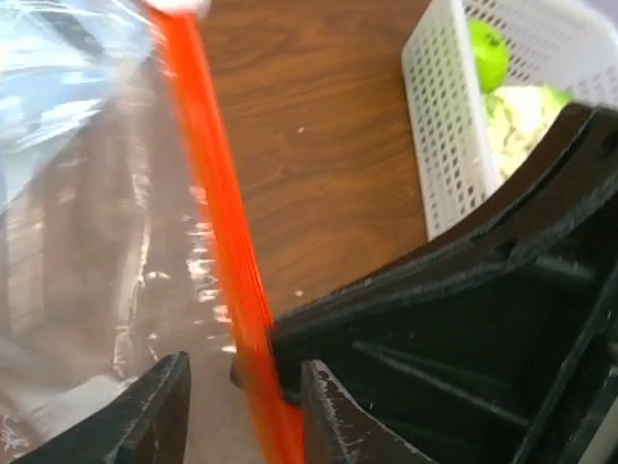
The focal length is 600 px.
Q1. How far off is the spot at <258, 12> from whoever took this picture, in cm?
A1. 51.1 centimeters

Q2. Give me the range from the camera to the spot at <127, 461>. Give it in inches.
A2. 3.3 inches

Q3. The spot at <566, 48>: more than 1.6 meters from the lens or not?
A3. no

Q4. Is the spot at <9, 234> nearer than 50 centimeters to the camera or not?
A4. yes

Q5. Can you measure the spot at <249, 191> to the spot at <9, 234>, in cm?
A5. 17.1 centimeters

